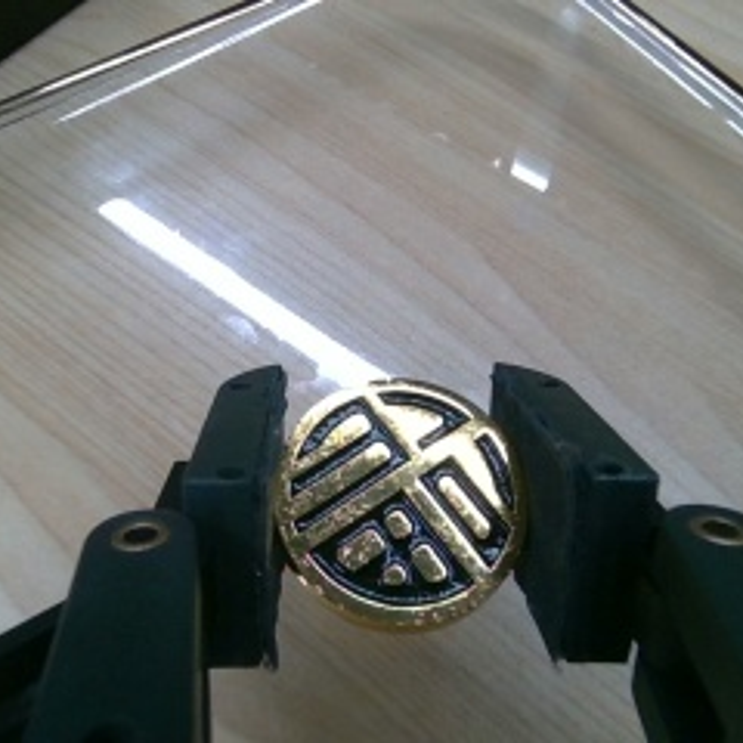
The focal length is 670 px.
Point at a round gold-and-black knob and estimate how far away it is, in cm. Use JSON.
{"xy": [397, 503], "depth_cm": 8.7}
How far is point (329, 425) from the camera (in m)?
0.092
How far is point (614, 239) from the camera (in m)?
0.167
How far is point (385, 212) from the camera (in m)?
0.168
